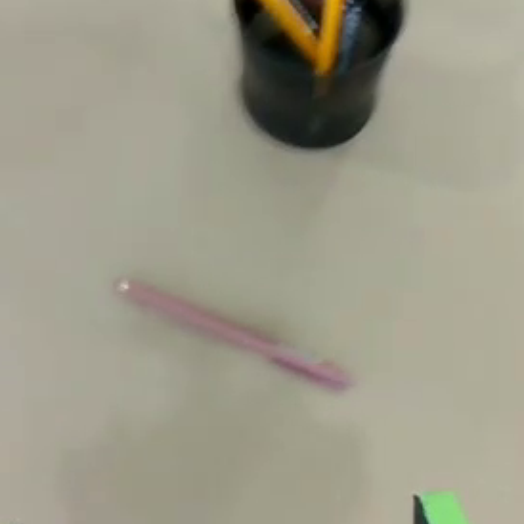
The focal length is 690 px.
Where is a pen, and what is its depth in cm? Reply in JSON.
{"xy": [232, 333], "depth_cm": 38.0}
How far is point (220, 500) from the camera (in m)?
0.377
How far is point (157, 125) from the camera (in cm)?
40.1
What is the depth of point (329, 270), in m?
0.385
